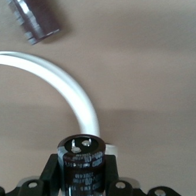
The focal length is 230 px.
1. Which one is closer up, pixel (37, 36) or the dark upright electrolytic capacitor @ (81, 180)?
The dark upright electrolytic capacitor @ (81, 180) is in front.
2. I'm checking: pixel (185, 136) further than 0.4 m from the camera?
no
3. distance camera pixel (11, 112)
Give it in metres.
0.217 m or so.
4. Is the separation between pixel (29, 84) and the camera under 0.3 m?
yes
5. Depth estimate for pixel (143, 111), please. Give it in metres.
About 0.217 m.
6. Please tell me the depth of pixel (142, 26) as seen from the camera. Give it in metres.
It's 0.189 m away.
7. Range to pixel (176, 31), in metres?
Looks like 0.191 m.
